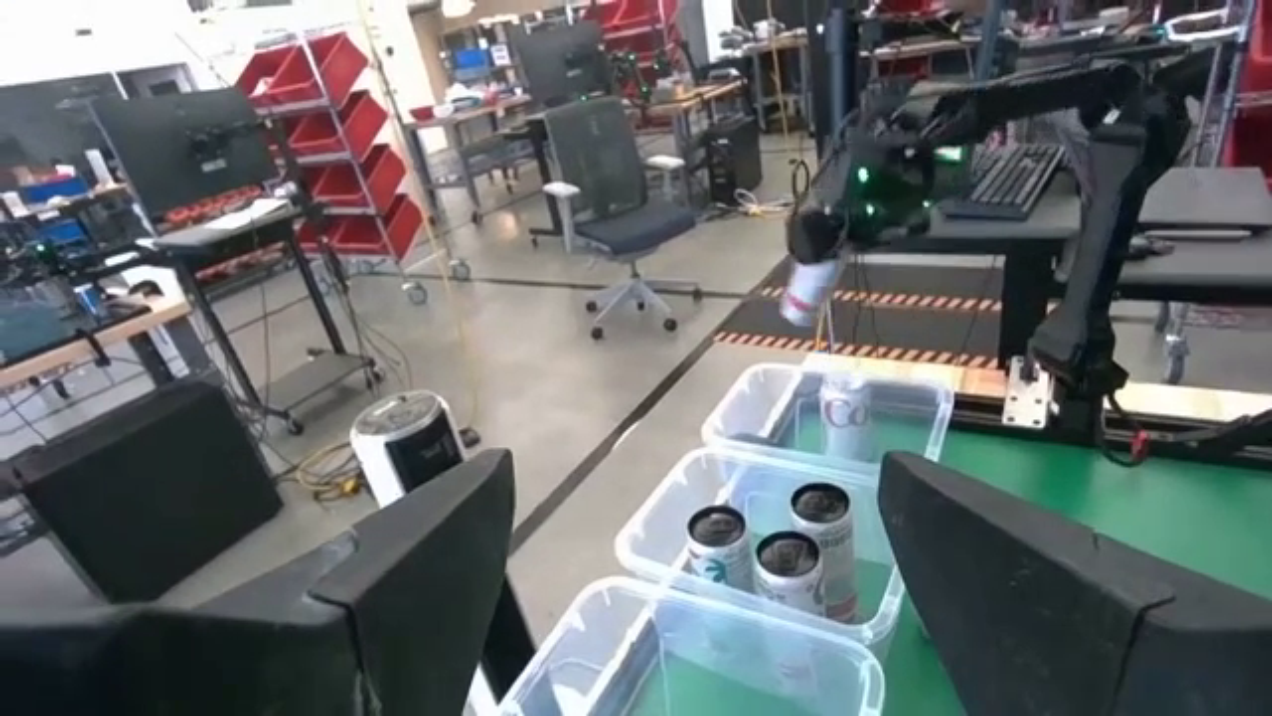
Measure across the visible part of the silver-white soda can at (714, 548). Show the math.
Physical size ~ 5.4 cm
Edges: (688, 548), (748, 548)
Apparent size = 748 - 688 = 60 px
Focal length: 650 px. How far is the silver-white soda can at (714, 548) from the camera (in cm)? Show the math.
Distance = focal length * physical size / apparent size = 650 * 5.4 / 60 = 58.5 cm
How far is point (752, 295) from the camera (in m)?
3.56
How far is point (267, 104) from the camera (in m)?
3.76
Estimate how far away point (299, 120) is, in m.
3.77
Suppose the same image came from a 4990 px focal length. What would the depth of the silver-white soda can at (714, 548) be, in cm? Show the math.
Distance = focal length * physical size / apparent size = 4990 * 5.4 / 60 = 449.1 cm
